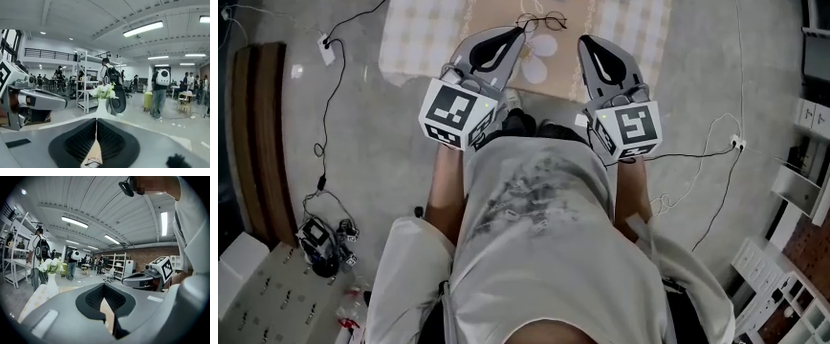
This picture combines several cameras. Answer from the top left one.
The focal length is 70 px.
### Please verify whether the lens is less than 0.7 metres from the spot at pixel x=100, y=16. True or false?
false

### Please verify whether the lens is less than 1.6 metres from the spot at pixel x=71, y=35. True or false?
false

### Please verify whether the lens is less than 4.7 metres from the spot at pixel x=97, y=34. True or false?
true

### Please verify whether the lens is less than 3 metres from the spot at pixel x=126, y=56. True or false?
false

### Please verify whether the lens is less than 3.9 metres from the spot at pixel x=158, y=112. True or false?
true

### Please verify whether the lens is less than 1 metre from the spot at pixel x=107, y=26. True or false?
false

